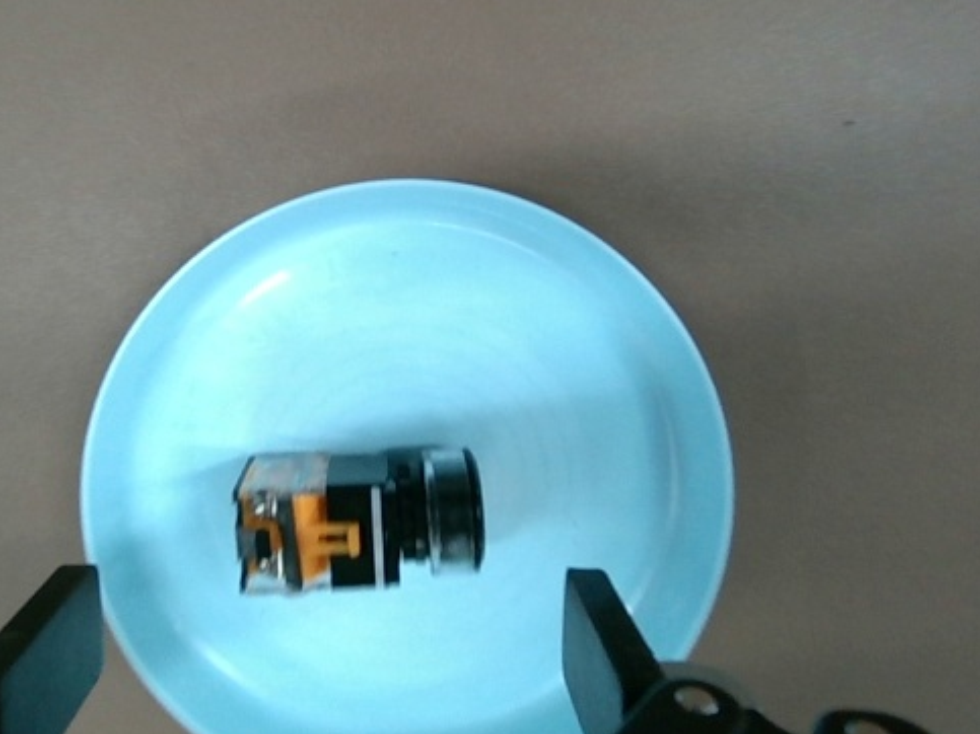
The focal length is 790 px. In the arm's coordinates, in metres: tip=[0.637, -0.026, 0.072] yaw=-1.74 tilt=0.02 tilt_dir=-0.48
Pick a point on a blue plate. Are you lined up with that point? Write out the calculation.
Blue plate: pixel (577, 329)
Where the gripper would land: (341, 540)
Error right in the image ≈ 0.067 m
Error up in the image ≈ 0.052 m
Image right, in the arm's axes = (cos(yaw), sin(yaw)) = (cos(-1.74), sin(-1.74)) = (-0.168, -0.986)
Image up, in the arm's axes = (-sin(yaw), cos(yaw)) = (0.986, -0.168)
Move = error right × image right + error up × image up = 0.067 × (-0.168, -0.986) + 0.052 × (0.986, -0.168) = (0.040, -0.075) m
New position = tip + move = (0.637, -0.026) + (0.040, -0.075) = (0.677, -0.101) m
Length of the move = √(0.040² + (-0.075)²) = 0.085 m
Lined up (within 0.02 m)? 0.085 ≥ 0.02, so no
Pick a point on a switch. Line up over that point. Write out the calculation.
Switch: pixel (356, 520)
Where the gripper would land: (341, 540)
Error right in the image ≈ 0.003 m
Error up in the image ≈ 0.006 m
Image right, in the arm's axes = (cos(yaw), sin(yaw)) = (cos(-1.74), sin(-1.74)) = (-0.168, -0.986)
Image up, in the arm's axes = (-sin(yaw), cos(yaw)) = (0.986, -0.168)
Move = error right × image right + error up × image up = 0.003 × (-0.168, -0.986) + 0.006 × (0.986, -0.168) = (0.005, -0.004) m
New position = tip + move = (0.637, -0.026) + (0.005, -0.004) = (0.642, -0.030) m
Length of the move = √(0.005² + (-0.004)²) = 0.006 m
Lined up already (within 0.02 m)? 0.006 < 0.02, so yes
